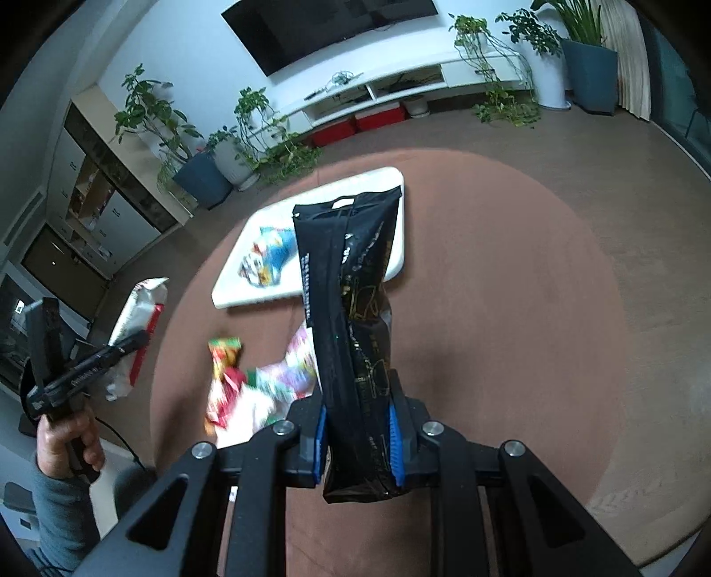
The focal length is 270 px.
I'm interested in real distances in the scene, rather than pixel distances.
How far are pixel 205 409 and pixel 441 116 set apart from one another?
6.515 ft

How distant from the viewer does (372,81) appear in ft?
4.227

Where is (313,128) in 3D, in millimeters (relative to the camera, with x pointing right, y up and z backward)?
(-320, 1334, -1688)

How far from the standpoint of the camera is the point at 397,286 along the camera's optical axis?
27.1 centimetres

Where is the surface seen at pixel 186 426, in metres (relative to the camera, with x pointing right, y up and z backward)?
(-0.233, -0.162, -0.294)

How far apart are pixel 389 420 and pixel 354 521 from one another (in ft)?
0.501

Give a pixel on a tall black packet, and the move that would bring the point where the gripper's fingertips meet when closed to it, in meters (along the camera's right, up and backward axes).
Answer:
[351, 289], offset (-0.003, 0.043, 0.038)

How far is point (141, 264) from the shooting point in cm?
274.5

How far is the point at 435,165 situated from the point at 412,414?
0.387 metres

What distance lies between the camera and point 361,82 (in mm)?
1304

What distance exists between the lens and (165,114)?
55.42 inches

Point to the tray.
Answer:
(320,195)

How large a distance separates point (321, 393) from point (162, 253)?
125.29 inches

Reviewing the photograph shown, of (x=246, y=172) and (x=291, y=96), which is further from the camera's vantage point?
(x=246, y=172)

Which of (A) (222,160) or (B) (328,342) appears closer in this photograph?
(B) (328,342)

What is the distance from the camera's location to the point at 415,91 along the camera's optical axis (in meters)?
1.321

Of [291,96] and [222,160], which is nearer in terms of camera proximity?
[291,96]

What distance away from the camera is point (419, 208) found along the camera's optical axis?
12.67 inches

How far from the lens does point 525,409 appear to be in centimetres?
16.3
